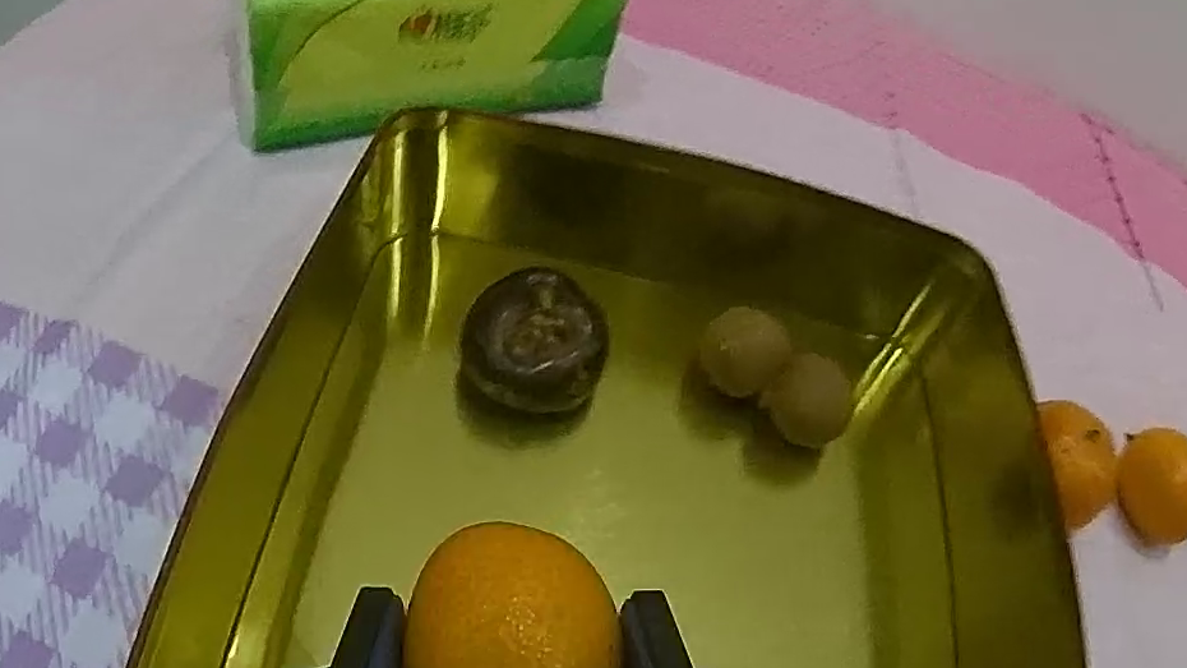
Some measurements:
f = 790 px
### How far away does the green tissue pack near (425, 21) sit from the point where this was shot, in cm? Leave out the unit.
23.5

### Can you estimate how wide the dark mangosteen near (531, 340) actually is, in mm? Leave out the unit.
37

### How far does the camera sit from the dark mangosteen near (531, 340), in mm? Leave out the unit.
192

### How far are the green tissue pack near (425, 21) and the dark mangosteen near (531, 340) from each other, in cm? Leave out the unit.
12.2

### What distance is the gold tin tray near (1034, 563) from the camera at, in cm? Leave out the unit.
14.8

